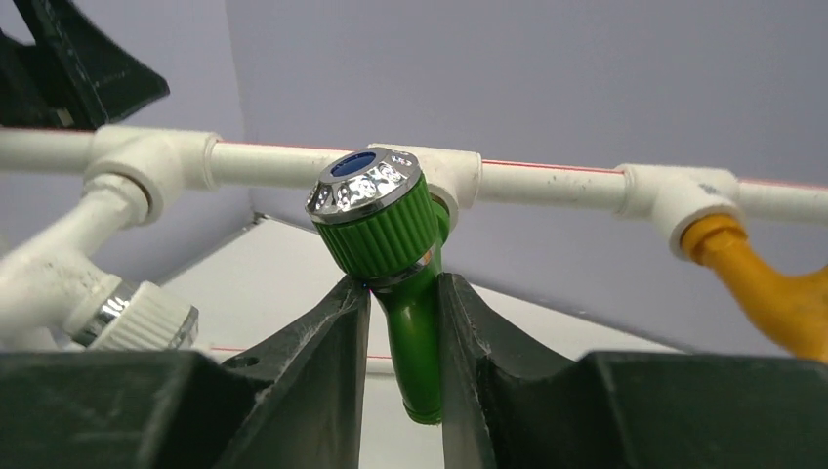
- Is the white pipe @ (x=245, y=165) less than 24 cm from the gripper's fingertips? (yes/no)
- Yes.
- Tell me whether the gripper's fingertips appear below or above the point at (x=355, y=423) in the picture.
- Above.
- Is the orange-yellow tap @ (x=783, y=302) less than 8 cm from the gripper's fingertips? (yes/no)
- No.
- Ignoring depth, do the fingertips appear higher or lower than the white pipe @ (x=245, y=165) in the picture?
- Lower.
